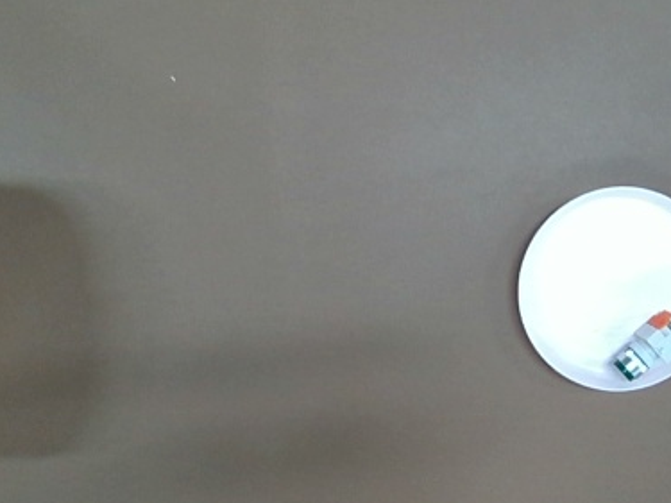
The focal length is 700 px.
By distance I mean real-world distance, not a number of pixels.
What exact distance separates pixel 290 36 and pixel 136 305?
282 mm

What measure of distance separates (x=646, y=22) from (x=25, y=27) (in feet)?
1.81

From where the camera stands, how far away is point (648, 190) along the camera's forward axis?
0.59 m

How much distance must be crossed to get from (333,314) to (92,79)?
0.30 metres

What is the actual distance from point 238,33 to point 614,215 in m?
0.37

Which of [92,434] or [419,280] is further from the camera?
[92,434]

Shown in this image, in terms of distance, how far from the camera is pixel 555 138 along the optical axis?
612 millimetres

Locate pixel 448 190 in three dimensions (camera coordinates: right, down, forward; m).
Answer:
(0.103, -0.055, 0.627)

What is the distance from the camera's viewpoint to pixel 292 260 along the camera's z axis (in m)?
0.65

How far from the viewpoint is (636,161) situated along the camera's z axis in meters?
0.60

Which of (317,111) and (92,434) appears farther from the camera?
(92,434)

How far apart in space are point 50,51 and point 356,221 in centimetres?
31.3

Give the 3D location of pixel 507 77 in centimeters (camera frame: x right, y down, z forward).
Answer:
(15.4, -15.5, 61.6)

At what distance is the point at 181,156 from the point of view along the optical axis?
0.66 m

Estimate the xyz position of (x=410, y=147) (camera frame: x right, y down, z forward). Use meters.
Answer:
(0.069, -0.093, 0.630)

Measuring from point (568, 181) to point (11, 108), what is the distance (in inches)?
20.00

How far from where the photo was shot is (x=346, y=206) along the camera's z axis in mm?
639

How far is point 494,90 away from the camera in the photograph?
0.62 meters

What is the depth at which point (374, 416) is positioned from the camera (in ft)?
2.11

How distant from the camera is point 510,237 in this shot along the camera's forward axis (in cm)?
62.1

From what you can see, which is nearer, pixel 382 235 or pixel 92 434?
pixel 382 235
